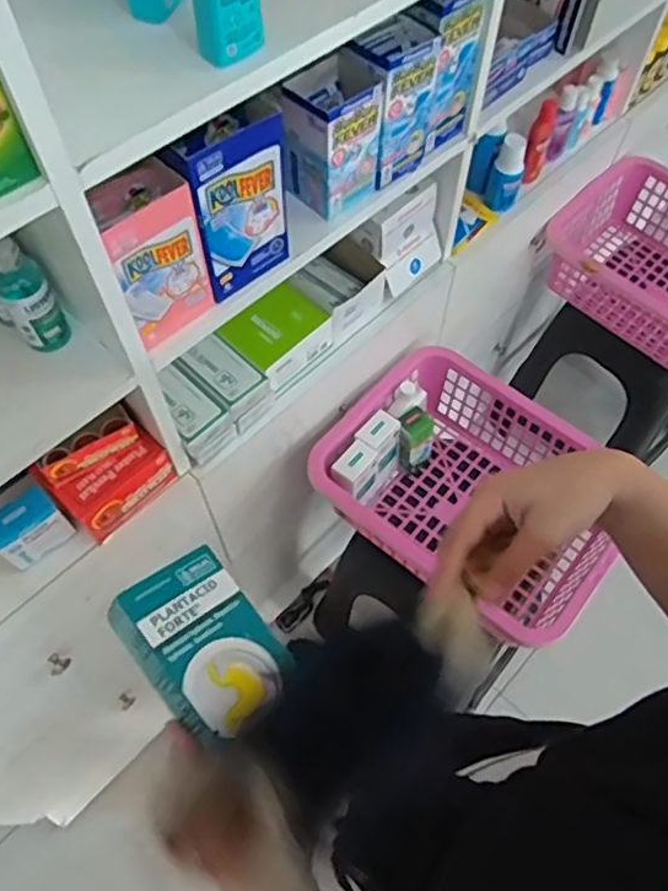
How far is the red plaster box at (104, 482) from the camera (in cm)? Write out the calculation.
Opposite edges: (60, 511), (151, 434)
True span: about 13.2 cm
Span in pixels = sqrt((151 - 60)^2 + (511 - 434)^2) = 119 px
Focal length: about 680 px
Distance = focal length * true span / span in pixels = 680 * 13.2 / 119 = 75.4 cm
